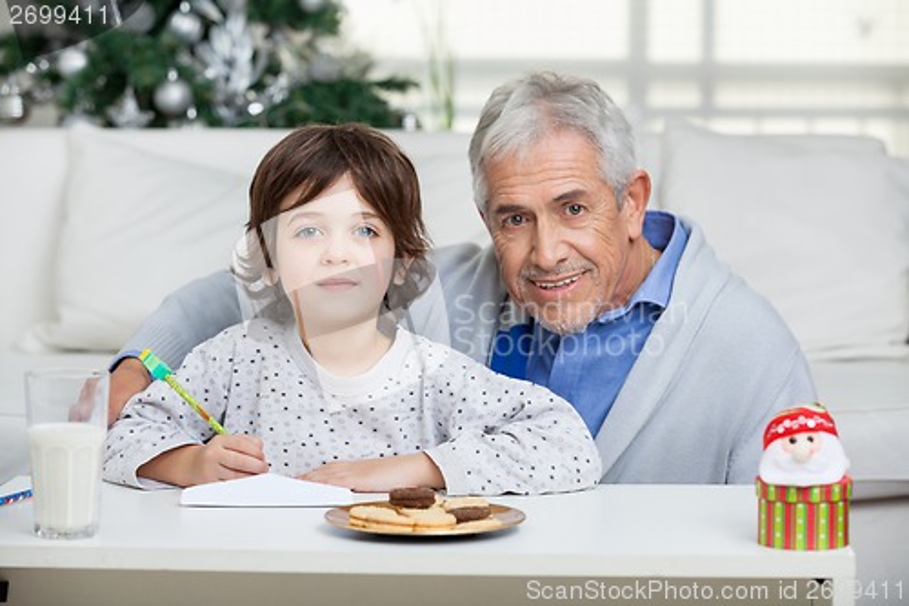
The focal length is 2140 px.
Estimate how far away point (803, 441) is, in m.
1.547
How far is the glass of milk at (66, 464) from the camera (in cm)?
155.5
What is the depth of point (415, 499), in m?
1.576
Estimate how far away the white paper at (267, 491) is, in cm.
166.5
